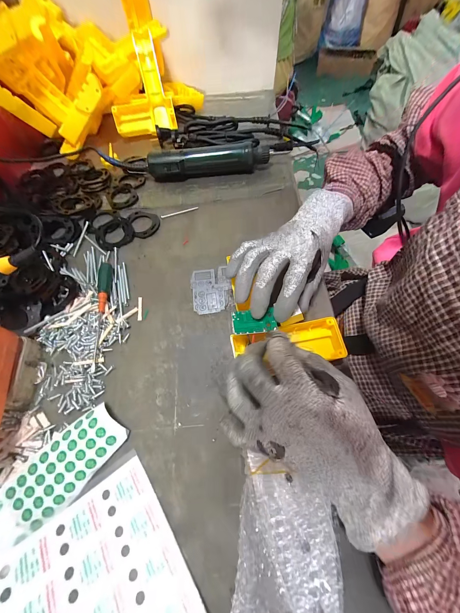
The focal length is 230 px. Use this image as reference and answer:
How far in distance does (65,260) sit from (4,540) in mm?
316

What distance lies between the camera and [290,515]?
191mm

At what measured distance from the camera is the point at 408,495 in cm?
15.6

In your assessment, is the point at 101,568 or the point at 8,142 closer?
the point at 101,568

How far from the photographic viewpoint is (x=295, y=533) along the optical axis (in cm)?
18.6

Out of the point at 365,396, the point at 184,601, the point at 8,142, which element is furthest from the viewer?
the point at 8,142

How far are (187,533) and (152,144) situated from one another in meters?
0.620

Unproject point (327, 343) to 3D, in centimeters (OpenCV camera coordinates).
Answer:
(11.5, 4.4, 27.2)

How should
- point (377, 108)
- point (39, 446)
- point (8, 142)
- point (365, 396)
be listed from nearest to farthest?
point (39, 446), point (365, 396), point (8, 142), point (377, 108)

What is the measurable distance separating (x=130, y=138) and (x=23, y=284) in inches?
14.73

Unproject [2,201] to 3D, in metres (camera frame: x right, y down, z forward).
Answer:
(-0.368, -0.169, 0.371)

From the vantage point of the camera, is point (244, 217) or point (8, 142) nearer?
point (244, 217)

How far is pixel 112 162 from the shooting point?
0.394 m

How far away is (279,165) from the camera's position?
42.4 cm

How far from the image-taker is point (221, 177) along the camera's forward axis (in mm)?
416

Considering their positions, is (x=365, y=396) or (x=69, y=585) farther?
(x=365, y=396)

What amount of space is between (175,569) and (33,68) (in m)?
0.744

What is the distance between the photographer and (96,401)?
0.844ft

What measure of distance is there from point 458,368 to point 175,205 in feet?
1.374

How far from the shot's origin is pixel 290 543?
0.185 meters

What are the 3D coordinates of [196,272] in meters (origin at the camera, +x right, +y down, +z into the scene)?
(-0.048, -0.049, 0.329)

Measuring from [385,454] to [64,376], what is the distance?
12.77 inches

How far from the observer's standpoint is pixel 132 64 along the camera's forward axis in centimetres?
44.7
